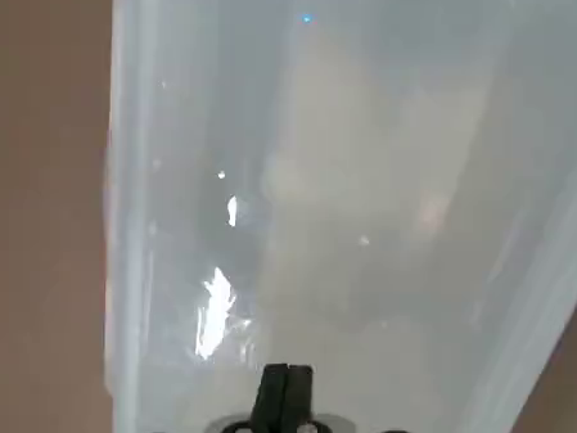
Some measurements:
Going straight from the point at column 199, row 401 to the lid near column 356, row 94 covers 0.211 m.
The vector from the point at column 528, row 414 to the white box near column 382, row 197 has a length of 0.204 m.
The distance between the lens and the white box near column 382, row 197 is 0.258 m.
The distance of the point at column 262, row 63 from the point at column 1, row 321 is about 0.251 m.
